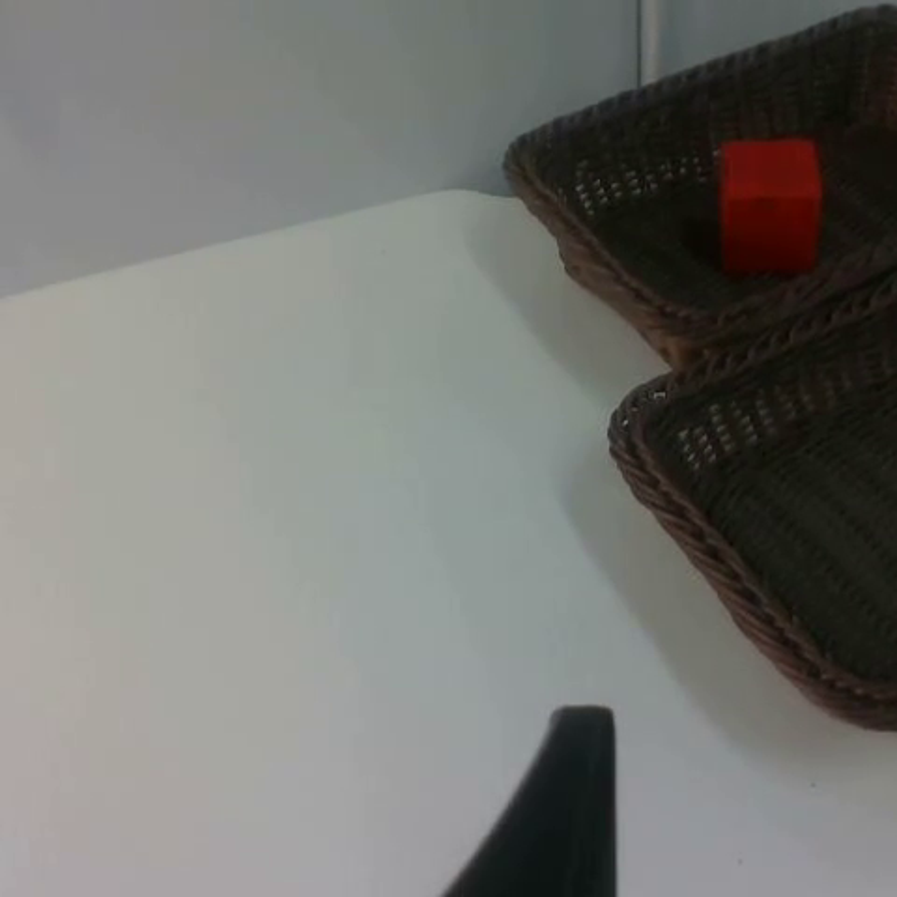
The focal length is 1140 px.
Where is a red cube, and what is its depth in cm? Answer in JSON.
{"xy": [770, 176], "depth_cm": 59.2}
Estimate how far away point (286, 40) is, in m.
0.61
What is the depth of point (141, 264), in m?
0.67
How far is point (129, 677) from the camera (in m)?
0.50
